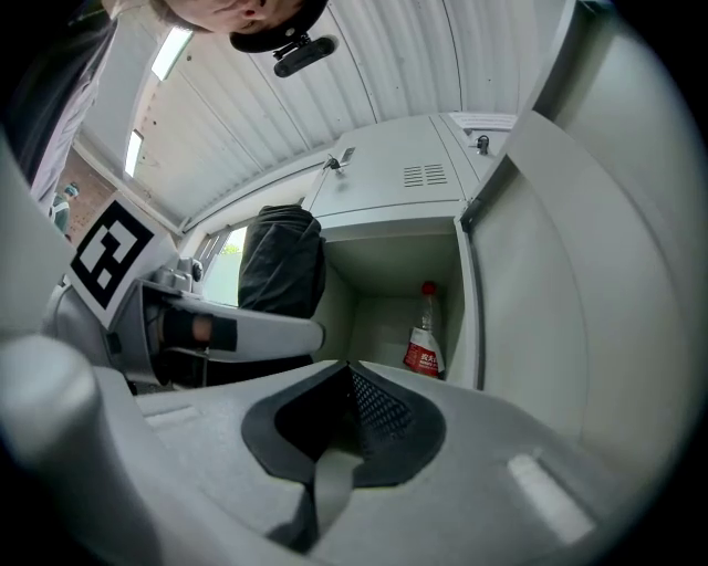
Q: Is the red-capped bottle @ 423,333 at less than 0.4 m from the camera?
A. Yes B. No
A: A
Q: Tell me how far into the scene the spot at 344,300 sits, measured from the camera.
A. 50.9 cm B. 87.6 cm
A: A
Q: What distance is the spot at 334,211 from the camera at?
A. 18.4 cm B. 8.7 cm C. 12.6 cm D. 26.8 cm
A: D
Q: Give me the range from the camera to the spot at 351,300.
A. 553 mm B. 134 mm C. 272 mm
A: A
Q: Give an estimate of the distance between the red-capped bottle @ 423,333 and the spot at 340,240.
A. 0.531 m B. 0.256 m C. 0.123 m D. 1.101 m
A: B
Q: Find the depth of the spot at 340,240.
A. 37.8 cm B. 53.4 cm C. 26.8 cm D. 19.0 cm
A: C
